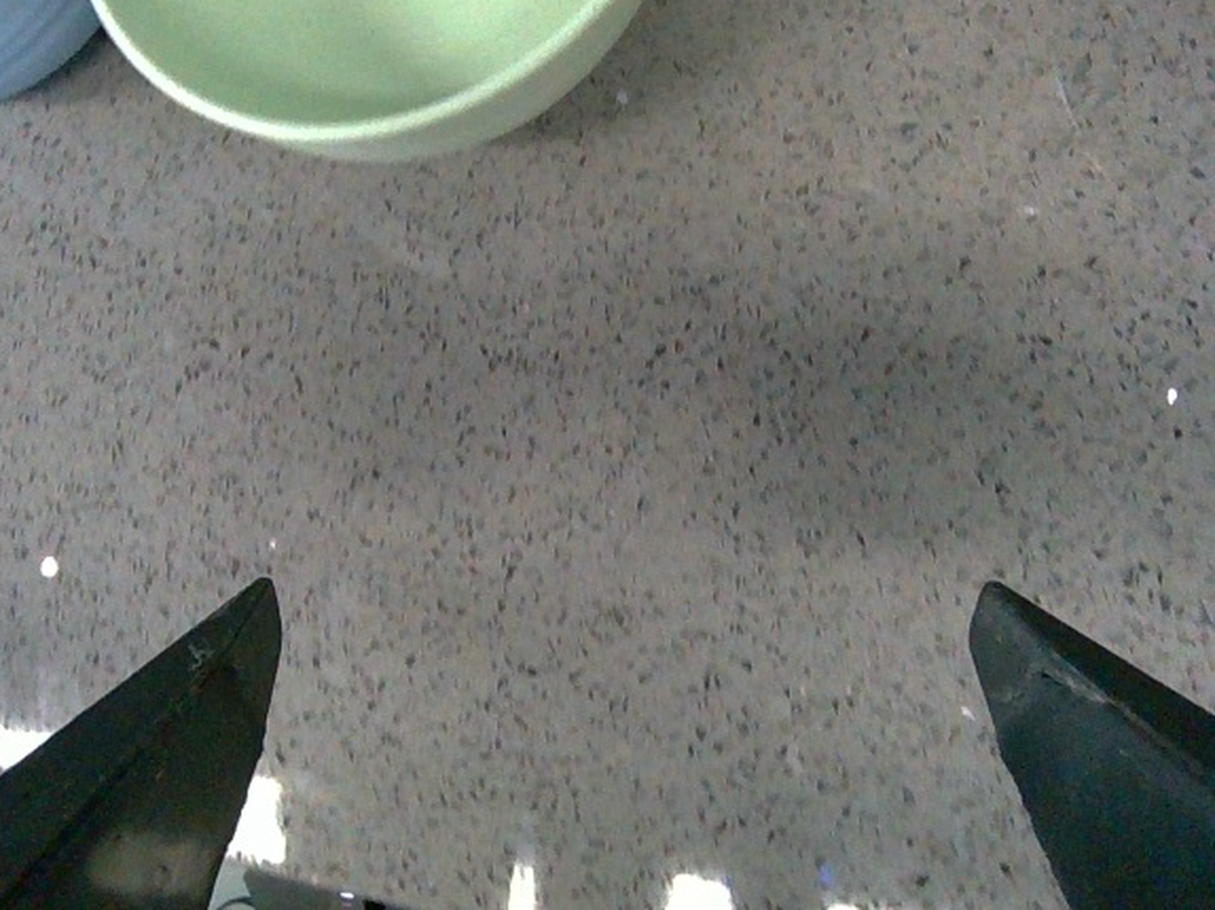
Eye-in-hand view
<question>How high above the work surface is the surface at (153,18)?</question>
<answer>About 46 millimeters</answer>
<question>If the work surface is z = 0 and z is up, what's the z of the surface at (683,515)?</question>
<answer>About 0 millimeters</answer>
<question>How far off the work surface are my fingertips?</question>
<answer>About 100 millimeters</answer>
